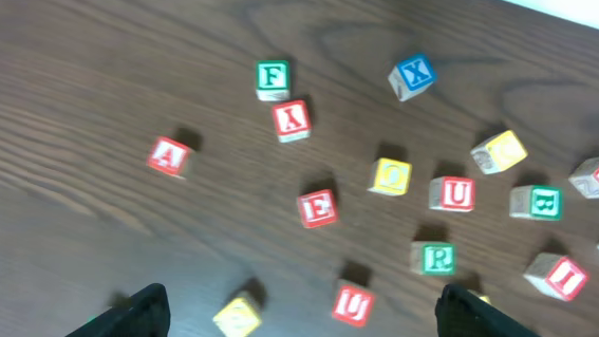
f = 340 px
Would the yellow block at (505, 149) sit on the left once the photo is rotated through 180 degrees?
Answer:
Yes
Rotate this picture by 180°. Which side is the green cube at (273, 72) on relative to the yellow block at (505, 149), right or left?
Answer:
Right
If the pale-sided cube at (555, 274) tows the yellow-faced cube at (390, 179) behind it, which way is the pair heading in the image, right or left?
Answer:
Right
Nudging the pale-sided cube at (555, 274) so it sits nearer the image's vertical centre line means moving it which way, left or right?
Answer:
Left
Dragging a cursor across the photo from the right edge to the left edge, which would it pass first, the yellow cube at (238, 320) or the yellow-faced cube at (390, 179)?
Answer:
The yellow-faced cube
